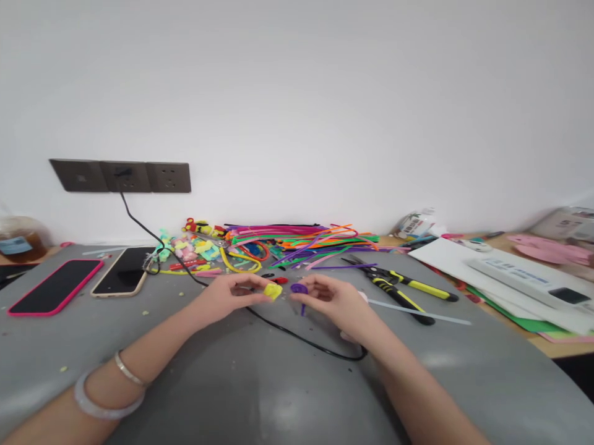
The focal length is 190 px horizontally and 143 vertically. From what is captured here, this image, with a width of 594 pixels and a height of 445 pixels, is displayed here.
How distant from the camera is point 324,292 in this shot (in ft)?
1.072

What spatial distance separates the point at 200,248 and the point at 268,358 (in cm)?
27.7

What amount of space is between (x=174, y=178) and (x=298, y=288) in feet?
1.197

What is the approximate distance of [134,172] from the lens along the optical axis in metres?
0.313

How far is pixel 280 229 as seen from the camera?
1.584 ft

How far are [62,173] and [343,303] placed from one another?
1.838ft

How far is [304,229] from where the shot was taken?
1.739 ft

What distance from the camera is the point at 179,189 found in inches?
14.60

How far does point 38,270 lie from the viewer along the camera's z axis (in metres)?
0.260

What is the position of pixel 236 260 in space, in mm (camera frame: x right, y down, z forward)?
(-139, 117, 429)

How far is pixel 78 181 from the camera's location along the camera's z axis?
27.3 cm

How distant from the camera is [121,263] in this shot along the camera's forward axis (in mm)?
487

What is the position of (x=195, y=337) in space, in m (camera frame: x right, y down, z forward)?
(-0.146, 0.226, 0.251)

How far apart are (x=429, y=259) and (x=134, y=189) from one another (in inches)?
29.12

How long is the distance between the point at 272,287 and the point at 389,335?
0.465ft

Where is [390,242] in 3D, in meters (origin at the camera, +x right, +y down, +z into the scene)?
(0.276, 0.086, 0.727)

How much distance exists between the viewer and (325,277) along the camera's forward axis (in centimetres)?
30.7
